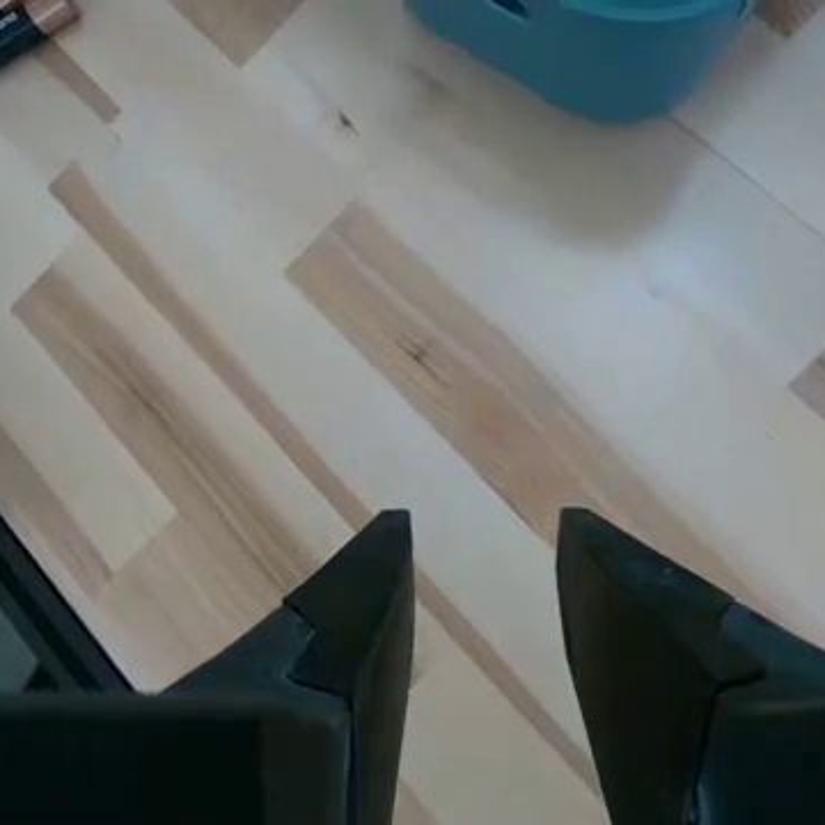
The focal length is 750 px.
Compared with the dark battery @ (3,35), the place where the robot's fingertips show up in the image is lower.
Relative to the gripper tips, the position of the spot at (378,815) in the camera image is lower.
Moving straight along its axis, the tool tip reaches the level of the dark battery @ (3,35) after 23.6 cm.
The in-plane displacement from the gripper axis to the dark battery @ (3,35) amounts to 17.3 cm to the left and 9.6 cm up.
